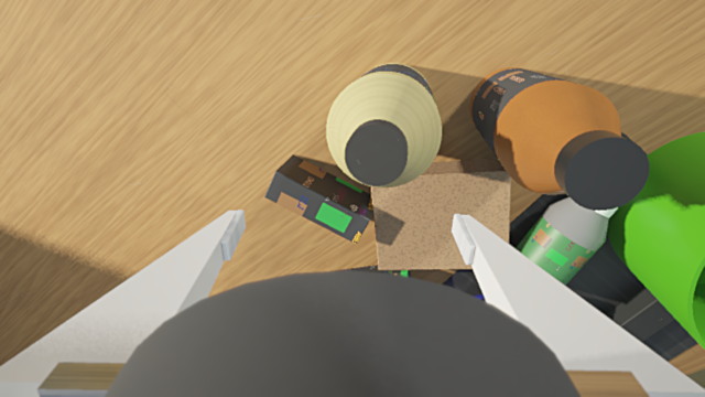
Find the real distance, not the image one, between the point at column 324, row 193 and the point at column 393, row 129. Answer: 14.8 cm.
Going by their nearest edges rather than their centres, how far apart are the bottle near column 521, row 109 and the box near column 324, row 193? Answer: 10.5 cm.
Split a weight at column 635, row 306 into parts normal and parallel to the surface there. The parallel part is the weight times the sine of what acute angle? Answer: 90°.
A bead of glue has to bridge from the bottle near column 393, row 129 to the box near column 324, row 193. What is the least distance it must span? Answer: 4.6 cm.
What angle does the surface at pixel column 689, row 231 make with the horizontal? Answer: 90°.
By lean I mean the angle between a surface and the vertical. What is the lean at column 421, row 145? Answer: 33°.
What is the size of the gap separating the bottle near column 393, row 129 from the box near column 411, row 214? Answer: 1.7 cm.
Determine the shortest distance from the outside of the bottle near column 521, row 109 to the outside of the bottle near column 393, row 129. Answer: 2.9 cm.
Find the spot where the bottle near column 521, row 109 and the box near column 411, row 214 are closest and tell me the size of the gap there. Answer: 1.4 cm.
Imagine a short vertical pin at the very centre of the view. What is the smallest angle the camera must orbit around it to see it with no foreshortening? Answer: 67°.
